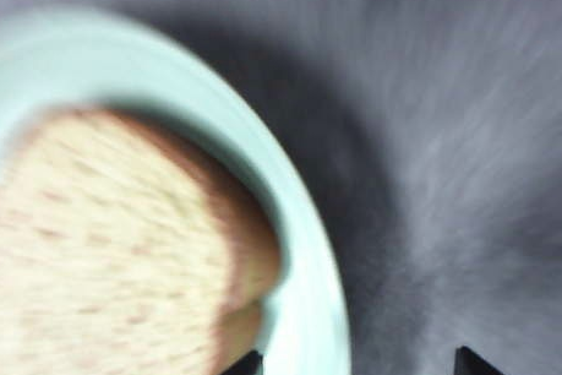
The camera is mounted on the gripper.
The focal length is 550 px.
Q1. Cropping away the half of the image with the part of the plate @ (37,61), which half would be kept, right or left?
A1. Right.

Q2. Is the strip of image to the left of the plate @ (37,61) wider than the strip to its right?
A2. No.

